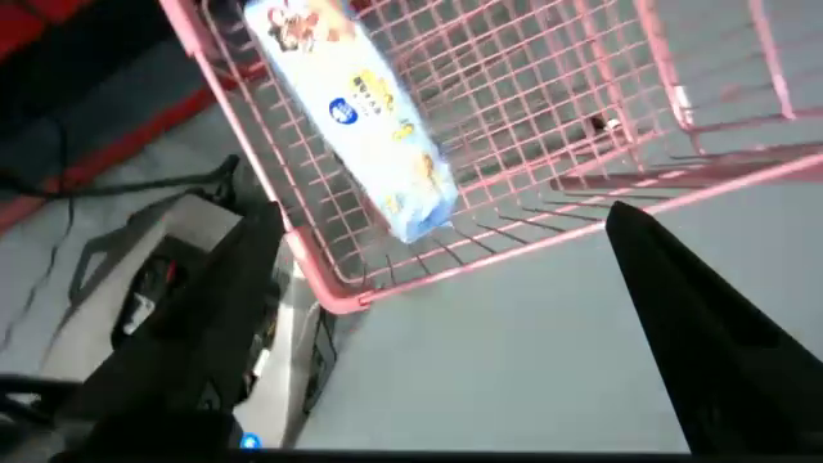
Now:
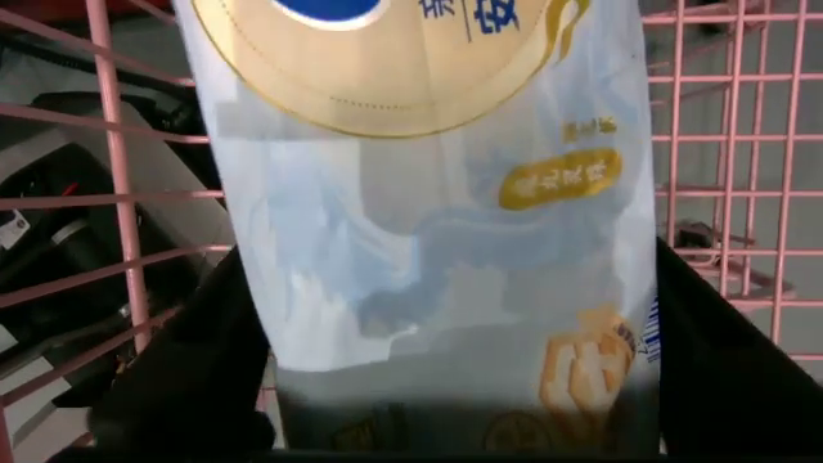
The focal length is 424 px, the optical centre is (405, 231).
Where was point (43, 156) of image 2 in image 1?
[149, 252]
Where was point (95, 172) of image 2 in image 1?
[185, 250]
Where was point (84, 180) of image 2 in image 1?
[178, 259]
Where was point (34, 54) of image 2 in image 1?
[90, 198]
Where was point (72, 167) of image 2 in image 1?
[168, 252]
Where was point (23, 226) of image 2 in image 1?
[150, 306]
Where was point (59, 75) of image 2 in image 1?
[113, 205]
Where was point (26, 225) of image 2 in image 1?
[152, 305]
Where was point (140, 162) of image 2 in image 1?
[212, 228]
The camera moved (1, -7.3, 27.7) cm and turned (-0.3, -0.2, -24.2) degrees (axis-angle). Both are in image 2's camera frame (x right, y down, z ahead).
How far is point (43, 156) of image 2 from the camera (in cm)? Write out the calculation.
In image 1: (149, 252)
Lens distortion: small
With the camera's turn undone = (149, 252) rotated by (0.3, 0.2, 24.2) degrees = (165, 144)
Disparity in x = 165 − 43 = 122 px
Pixels from centre = 165 − 405 = -240 px
Depth = (focal length × move right − pixels from centre × move ahead) / disparity = (424 × 1 − (-240) × 27.7) / 122 = (424 − (-6648)) / 122 = 7072 / 122 = 58.0 cm
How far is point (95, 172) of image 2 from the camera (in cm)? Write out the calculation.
In image 1: (185, 250)
Lens distortion: small
With the camera's turn undone = (185, 250) rotated by (0.3, 0.2, 24.2) degrees = (199, 156)
Disparity in x = 199 − 95 = 104 px
Pixels from centre = 199 − 405 = -206 px
Depth = (focal length × move right − pixels from centre × move ahead) / disparity = (424 × 1 − (-206) × 27.7) / 104 = (424 − (-5706.2)) / 104 = 6130.2 / 104 = 58.9 cm
